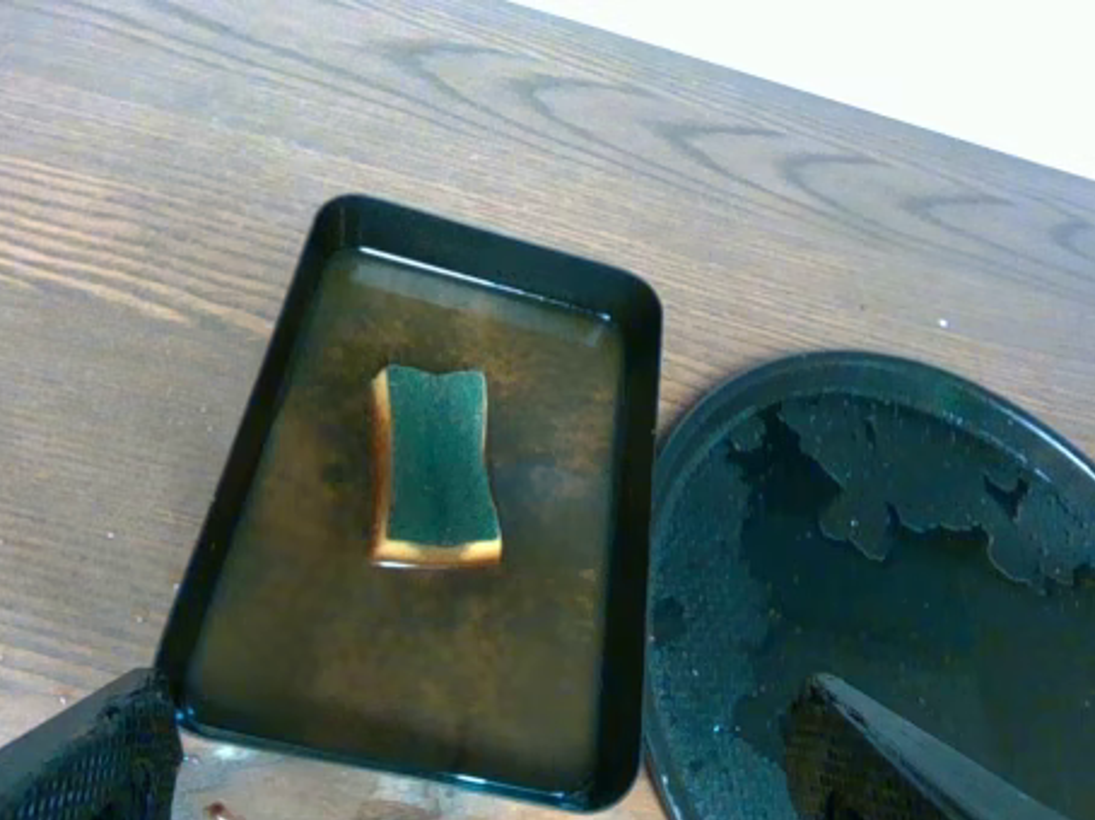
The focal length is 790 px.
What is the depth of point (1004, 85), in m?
0.60
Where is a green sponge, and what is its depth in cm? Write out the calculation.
Position in the image: (437, 517)
Edges: (377, 465), (483, 465)
Size in the image = 483 - 377 = 106 px
Physical size ≈ 4.7 cm
Depth = focal length × physical size / size in the image = 790 × 4.7 / 106 = 35.0 cm
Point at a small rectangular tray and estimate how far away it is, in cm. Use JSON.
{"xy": [454, 676], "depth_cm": 33.8}
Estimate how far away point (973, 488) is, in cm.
45.7
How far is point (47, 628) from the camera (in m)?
0.31
